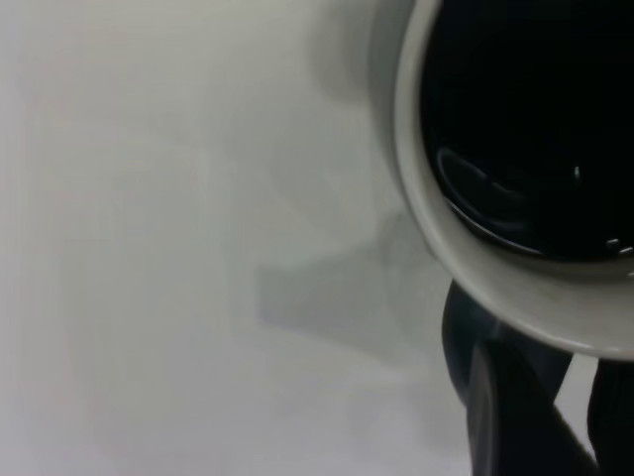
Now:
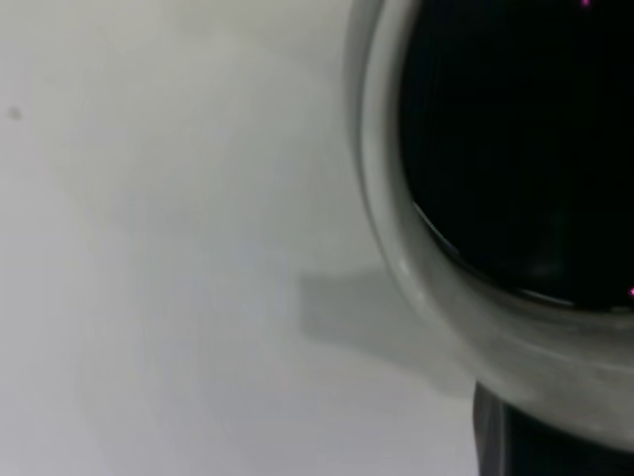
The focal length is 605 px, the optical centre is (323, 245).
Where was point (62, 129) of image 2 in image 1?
out of view
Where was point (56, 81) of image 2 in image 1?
out of view
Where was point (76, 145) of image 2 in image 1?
out of view
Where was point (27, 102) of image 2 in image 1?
out of view
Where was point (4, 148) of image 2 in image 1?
out of view
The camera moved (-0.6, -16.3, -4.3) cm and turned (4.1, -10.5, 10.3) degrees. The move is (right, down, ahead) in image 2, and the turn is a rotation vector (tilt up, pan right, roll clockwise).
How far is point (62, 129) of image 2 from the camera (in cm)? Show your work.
In image 1: out of view, so can't triangulate
Depth by eye ≈ 20.8 cm
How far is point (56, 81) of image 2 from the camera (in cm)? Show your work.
In image 1: out of view, so can't triangulate
Depth by eye ≈ 20.3 cm
